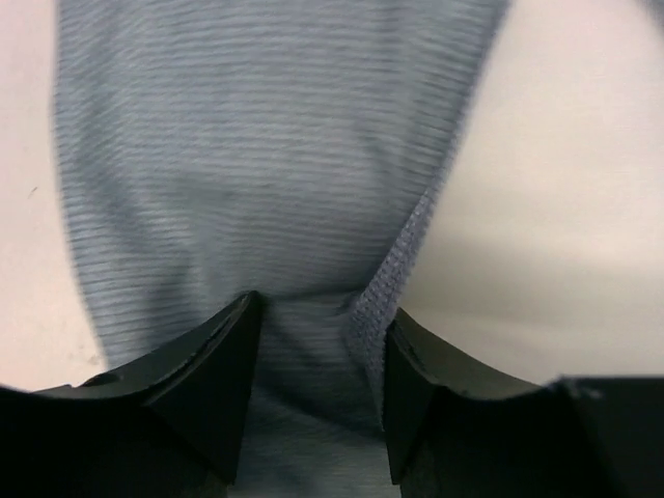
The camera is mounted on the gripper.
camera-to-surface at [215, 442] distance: 9 cm
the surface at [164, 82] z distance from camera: 15 cm
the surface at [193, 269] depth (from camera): 16 cm
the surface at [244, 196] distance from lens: 15 cm
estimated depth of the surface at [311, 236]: 15 cm
